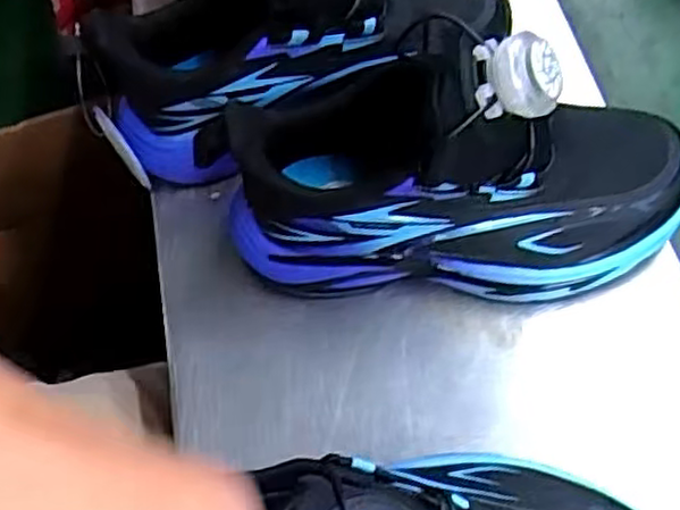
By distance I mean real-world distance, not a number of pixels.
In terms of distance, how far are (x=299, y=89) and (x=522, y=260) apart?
0.130 meters

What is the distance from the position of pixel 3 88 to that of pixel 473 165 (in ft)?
5.271

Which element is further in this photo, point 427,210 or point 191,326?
point 191,326

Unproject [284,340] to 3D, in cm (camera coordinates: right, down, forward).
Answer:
(-2.6, 3.9, 37.2)

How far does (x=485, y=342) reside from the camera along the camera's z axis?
0.362m

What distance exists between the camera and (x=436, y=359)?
0.361 meters

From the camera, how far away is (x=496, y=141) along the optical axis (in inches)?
11.71

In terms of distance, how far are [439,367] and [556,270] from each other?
66 millimetres

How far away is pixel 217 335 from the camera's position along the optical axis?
0.374 m

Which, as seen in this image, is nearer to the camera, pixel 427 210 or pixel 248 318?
pixel 427 210

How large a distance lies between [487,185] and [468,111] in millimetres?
46

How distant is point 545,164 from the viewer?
0.325 m

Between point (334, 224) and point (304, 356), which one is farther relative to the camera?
point (304, 356)

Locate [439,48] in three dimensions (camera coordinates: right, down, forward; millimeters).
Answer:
(33, -69, 266)

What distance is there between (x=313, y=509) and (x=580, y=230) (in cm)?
17.5

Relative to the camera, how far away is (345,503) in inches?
9.45

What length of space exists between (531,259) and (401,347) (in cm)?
7.0

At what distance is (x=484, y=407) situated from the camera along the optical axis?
1.144ft

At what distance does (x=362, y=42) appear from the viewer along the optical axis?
0.370 meters

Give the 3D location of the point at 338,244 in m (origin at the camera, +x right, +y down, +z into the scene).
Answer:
(-0.001, -0.004, 0.343)

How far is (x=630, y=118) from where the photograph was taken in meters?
0.361
